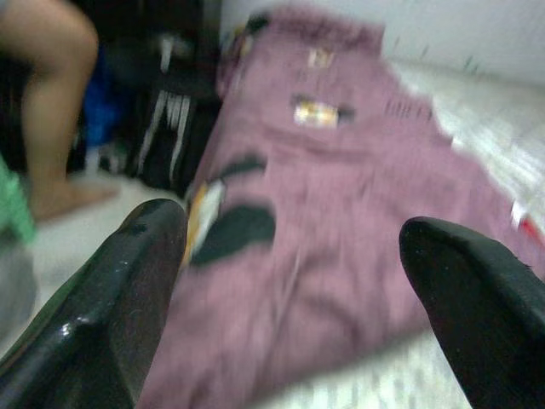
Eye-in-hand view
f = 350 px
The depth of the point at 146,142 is 99.8cm.
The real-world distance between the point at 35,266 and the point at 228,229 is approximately 66.9cm.
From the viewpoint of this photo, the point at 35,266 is 77.9cm away.
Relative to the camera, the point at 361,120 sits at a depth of 67.9cm.
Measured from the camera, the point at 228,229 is 34.4cm away.
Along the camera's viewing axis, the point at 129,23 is 91.6cm out.
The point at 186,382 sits 19.9cm from the camera.
